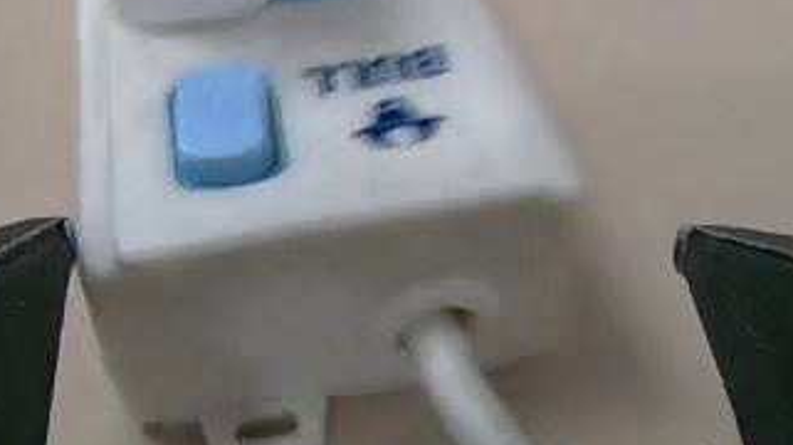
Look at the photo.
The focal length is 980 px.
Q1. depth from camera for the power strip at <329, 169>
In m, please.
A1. 0.107 meters

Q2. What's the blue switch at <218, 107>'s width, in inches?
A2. 0.4 inches

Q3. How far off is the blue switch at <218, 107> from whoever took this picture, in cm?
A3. 11.1 centimeters

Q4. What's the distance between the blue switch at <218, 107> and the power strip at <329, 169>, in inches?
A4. 0.6 inches

